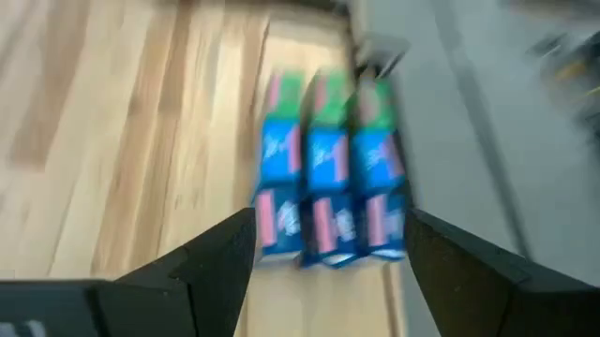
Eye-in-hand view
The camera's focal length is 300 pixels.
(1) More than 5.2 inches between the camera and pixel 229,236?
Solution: No.
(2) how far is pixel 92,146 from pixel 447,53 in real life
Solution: The distance is about 89.2 inches.
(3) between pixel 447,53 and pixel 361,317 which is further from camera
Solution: Pixel 447,53 is more distant.
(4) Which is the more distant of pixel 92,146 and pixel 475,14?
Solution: Pixel 475,14, it's more distant.
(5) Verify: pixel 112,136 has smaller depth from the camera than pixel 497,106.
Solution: Yes.
